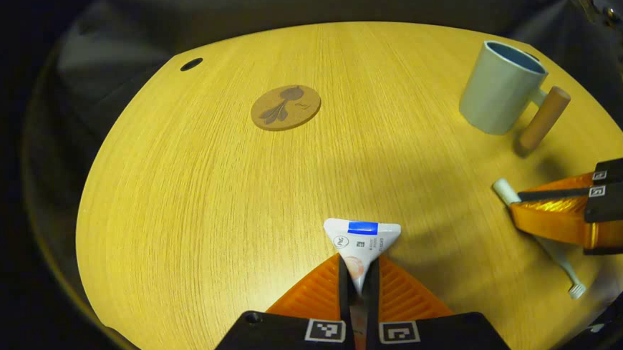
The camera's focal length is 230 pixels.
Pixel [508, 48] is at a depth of 0.14 m.
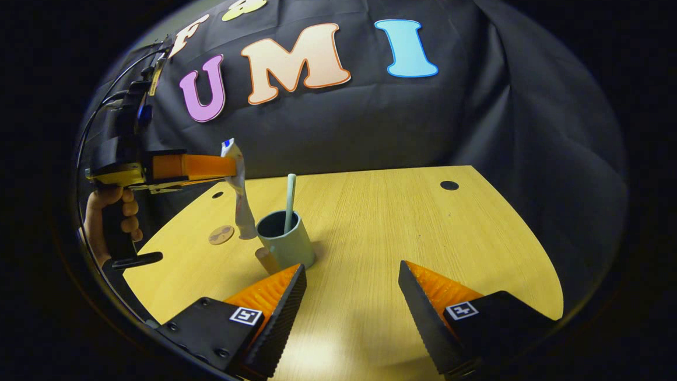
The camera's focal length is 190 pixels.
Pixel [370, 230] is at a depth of 0.37 m.
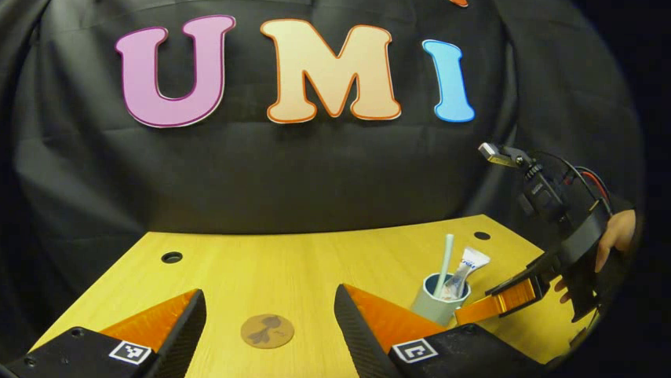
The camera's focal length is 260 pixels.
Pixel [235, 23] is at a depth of 0.44 m.
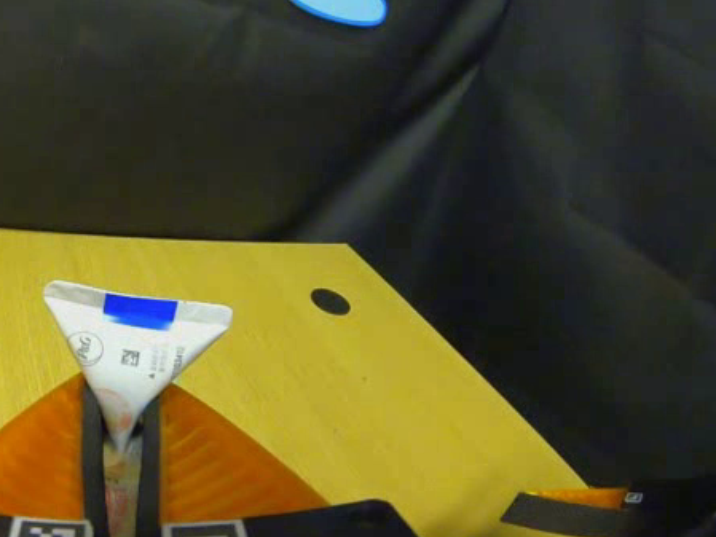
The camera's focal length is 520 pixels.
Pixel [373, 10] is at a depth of 0.62 m.
